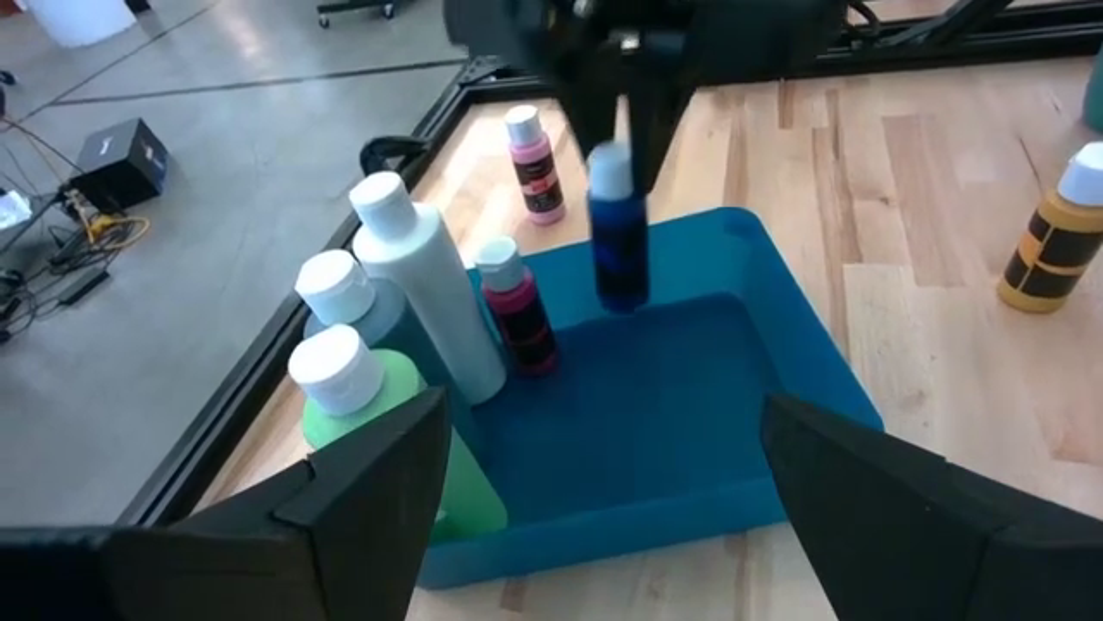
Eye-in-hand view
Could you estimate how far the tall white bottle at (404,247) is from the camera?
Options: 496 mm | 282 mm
282 mm
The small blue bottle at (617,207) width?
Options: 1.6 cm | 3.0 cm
3.0 cm
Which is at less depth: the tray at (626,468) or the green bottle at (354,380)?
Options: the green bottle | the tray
the green bottle
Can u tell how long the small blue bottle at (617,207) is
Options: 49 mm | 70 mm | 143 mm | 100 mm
100 mm
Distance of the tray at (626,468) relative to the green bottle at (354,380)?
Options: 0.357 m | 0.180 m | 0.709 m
0.180 m
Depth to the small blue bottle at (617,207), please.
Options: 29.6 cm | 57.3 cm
29.6 cm
